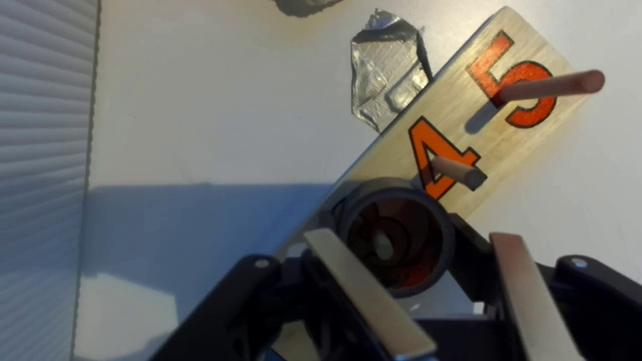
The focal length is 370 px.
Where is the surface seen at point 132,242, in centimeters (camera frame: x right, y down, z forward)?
(-9.6, 3.0, 18.7)

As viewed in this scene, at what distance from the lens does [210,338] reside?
81 mm

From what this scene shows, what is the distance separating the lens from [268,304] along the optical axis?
0.11m

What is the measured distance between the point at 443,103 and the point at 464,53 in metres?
0.02

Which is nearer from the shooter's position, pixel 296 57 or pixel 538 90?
pixel 538 90

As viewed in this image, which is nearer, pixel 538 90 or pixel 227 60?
pixel 538 90

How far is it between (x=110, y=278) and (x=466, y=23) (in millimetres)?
214

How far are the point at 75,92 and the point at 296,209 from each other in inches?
4.38

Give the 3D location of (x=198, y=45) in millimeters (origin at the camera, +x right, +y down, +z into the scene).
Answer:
(-58, -64, 172)

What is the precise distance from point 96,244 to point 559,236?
23.0 cm

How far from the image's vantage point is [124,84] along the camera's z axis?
6.92 inches

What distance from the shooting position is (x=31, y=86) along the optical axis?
0.14m

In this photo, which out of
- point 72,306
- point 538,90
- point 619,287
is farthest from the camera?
point 72,306

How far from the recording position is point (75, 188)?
0.571 ft

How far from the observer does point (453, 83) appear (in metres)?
0.16

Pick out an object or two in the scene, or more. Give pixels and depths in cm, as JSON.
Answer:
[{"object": "black tape", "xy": [448, 233], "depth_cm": 14.5}, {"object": "wooden board", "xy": [451, 105], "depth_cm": 16.4}, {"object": "peg", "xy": [383, 245], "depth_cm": 15.6}]

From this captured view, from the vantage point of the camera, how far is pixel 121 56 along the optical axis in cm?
17.4

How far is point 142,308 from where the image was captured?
0.629ft
